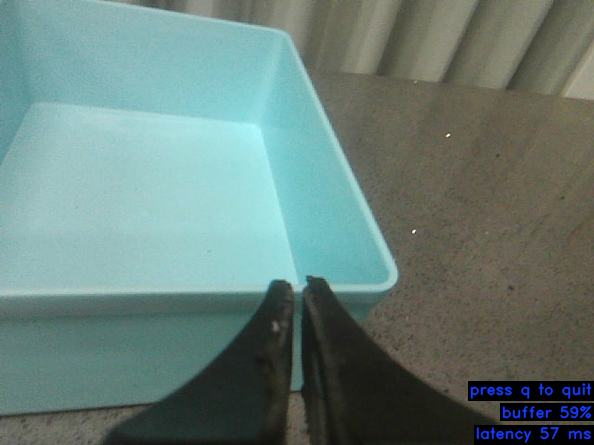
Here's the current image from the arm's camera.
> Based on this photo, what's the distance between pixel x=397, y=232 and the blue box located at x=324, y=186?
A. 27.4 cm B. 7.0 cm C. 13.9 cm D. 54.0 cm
C
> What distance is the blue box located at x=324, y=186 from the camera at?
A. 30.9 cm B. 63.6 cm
A
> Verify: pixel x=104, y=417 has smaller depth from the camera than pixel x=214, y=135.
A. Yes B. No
A
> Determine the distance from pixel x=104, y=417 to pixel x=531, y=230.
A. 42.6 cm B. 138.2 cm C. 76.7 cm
A
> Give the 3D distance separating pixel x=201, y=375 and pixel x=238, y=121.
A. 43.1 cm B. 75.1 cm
A
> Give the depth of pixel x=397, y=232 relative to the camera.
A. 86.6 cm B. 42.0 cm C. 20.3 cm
B
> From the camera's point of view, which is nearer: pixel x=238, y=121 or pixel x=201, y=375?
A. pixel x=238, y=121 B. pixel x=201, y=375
B
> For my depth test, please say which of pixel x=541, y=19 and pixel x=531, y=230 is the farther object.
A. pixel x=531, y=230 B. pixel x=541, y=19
B
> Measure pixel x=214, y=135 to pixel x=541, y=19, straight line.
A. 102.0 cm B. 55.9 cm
B
